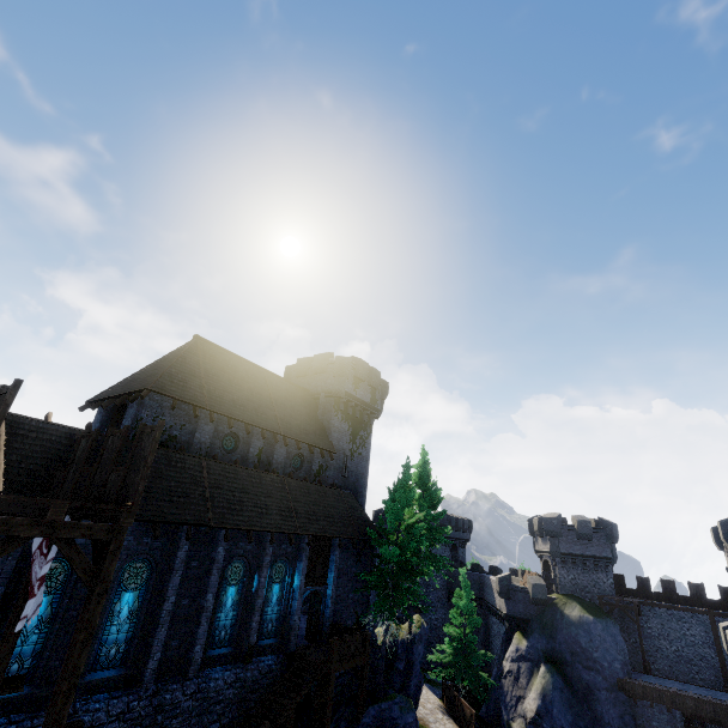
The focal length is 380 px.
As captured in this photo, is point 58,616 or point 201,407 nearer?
point 58,616

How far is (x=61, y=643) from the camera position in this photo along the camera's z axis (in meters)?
13.5

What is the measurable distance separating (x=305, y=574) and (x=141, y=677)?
9461mm

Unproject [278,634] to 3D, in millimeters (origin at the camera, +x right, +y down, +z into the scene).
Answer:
(-4619, 14672, 20888)

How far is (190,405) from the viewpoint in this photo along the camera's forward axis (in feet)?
72.2

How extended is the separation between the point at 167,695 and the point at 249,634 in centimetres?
421

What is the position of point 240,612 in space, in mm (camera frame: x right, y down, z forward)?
(-6149, 12417, 19217)

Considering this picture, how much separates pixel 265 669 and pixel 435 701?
860 inches

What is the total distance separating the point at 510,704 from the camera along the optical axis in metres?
31.2

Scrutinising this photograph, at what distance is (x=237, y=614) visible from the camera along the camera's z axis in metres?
19.2

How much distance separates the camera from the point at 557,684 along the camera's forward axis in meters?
29.7

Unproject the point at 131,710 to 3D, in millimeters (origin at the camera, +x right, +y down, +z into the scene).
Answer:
(-8628, 12906, 14424)

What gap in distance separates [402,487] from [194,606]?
1471 centimetres

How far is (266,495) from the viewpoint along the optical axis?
22453 millimetres

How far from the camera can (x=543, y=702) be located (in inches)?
1153

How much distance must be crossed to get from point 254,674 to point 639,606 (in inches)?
1399

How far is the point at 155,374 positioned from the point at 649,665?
46269mm

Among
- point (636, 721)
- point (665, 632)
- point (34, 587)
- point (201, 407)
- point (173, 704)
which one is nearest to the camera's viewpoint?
point (34, 587)

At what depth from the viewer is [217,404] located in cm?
2325

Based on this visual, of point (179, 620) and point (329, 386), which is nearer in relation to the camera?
point (179, 620)

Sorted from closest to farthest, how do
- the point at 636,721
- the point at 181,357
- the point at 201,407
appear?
1. the point at 201,407
2. the point at 181,357
3. the point at 636,721

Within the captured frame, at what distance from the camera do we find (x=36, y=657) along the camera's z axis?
42.7ft

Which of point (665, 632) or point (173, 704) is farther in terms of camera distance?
point (665, 632)
